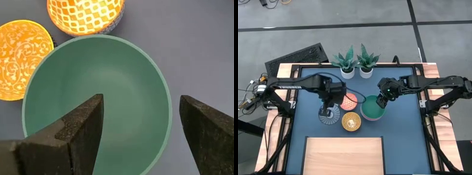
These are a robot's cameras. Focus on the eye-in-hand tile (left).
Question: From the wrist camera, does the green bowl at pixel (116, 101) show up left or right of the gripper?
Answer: Left

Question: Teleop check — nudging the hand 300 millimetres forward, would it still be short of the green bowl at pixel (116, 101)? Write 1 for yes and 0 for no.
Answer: 0

